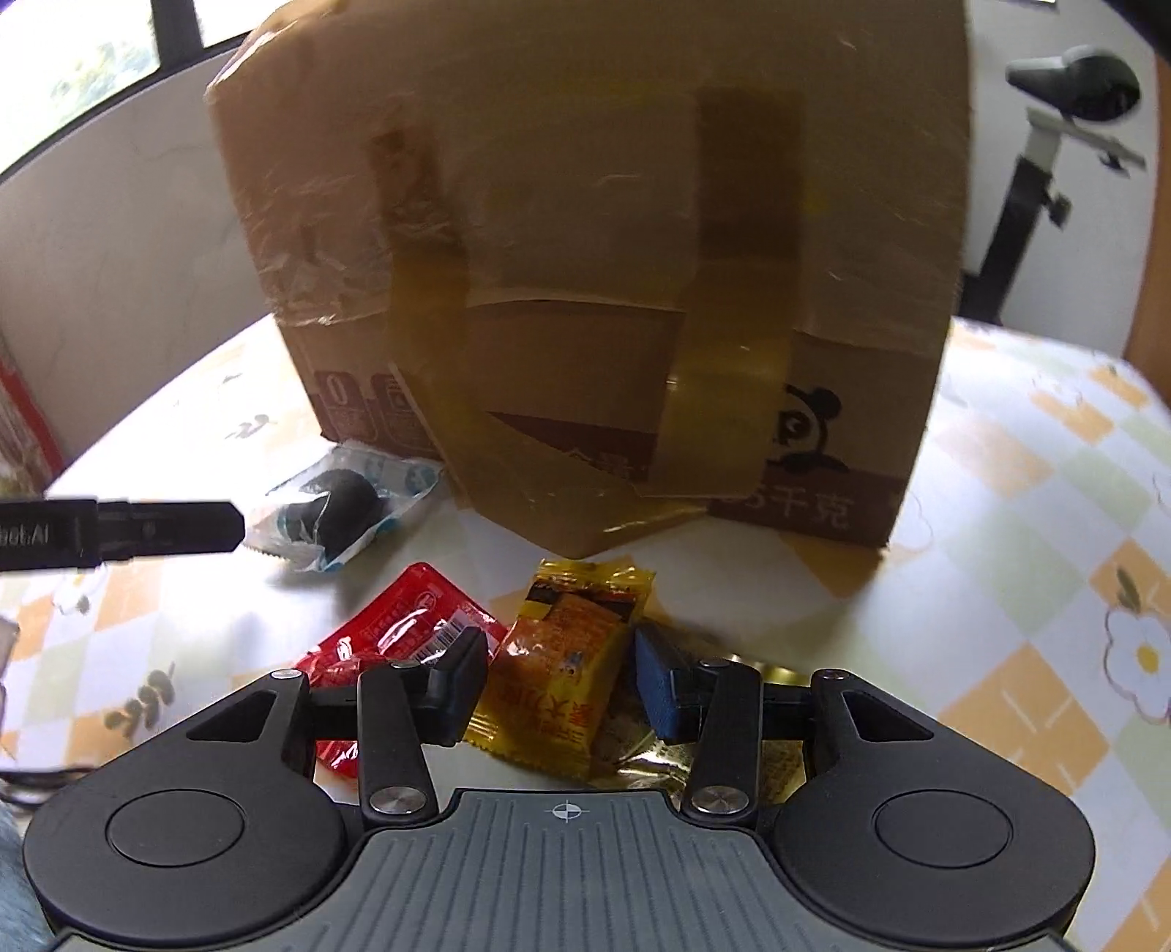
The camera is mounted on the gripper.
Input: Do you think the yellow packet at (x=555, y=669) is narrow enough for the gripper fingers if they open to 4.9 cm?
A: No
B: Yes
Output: B
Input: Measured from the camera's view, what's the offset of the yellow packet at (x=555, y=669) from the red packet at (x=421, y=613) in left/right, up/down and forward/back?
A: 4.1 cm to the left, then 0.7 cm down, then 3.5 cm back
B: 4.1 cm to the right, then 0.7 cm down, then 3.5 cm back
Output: B
